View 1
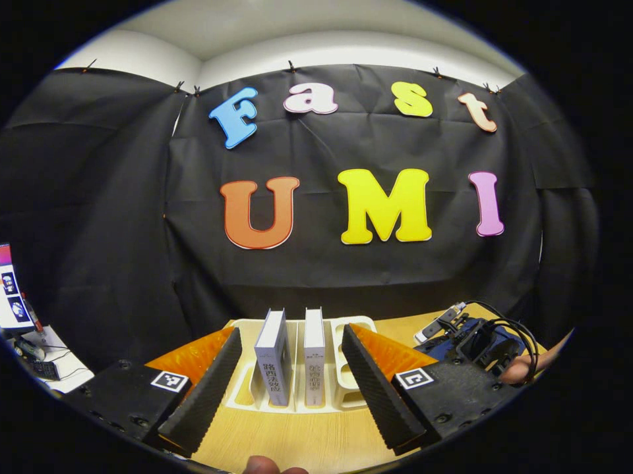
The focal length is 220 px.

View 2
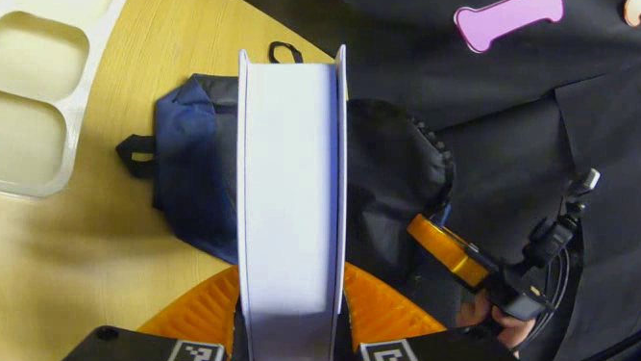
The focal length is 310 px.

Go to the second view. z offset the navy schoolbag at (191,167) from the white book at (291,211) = 25 cm
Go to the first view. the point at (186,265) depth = 68 cm
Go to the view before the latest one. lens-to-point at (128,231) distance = 50 cm
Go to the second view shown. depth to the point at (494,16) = 48 cm
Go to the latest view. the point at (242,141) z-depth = 11 cm
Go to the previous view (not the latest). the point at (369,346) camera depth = 11 cm
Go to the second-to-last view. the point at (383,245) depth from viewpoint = 67 cm
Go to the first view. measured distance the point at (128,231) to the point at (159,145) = 43 cm
